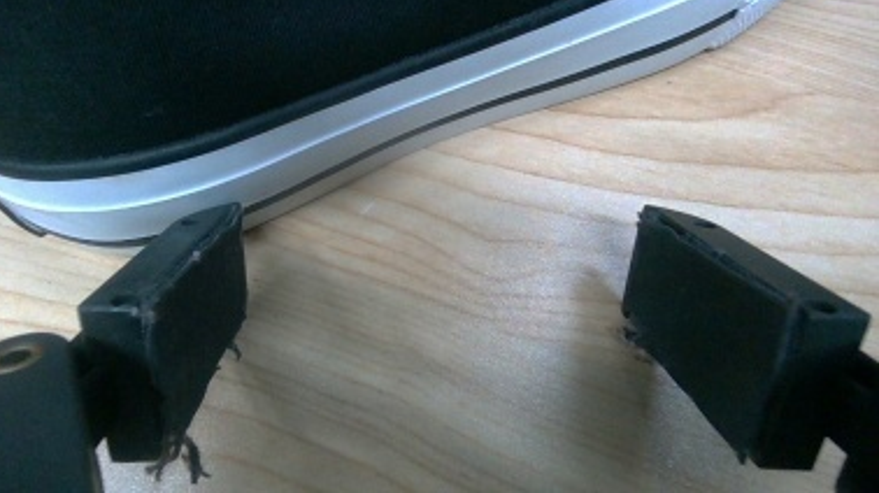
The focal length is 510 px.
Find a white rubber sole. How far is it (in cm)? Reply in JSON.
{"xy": [684, 12], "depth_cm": 11.0}
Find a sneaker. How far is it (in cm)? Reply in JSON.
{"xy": [145, 80], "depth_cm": 7.4}
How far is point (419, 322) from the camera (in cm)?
10.1
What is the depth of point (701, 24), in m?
0.116
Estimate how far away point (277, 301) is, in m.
0.103
